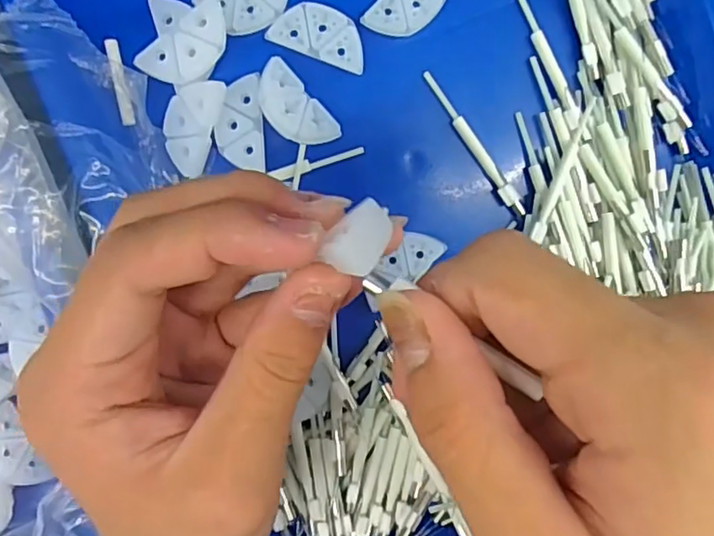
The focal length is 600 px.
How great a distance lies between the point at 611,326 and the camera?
0.367 feet

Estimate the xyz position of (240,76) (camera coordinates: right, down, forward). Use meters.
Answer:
(-0.046, -0.076, 0.237)

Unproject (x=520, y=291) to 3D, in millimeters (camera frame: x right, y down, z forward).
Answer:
(33, 5, 122)

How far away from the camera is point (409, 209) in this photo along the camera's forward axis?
0.853 ft

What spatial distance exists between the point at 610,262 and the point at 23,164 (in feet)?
0.731

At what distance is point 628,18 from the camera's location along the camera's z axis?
0.233 m

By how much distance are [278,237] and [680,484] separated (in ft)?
0.295

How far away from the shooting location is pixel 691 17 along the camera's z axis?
9.19 inches

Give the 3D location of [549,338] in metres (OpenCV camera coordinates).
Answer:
(0.038, 0.014, 0.118)

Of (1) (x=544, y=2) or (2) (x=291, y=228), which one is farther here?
(1) (x=544, y=2)

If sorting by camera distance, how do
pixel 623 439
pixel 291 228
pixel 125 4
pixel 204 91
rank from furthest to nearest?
pixel 125 4 > pixel 204 91 > pixel 291 228 > pixel 623 439

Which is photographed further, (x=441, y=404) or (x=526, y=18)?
(x=526, y=18)

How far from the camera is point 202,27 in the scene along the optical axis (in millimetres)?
227

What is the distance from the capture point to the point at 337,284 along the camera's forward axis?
0.481ft

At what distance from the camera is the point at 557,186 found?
24.2 centimetres

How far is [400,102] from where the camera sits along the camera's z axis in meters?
0.248

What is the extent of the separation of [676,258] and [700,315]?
135 mm

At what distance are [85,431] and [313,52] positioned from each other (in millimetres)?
164

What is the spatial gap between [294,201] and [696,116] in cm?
18.6

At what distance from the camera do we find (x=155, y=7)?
0.770ft

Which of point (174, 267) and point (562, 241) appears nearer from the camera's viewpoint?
point (174, 267)

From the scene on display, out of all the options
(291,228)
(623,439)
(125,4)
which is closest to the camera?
(623,439)
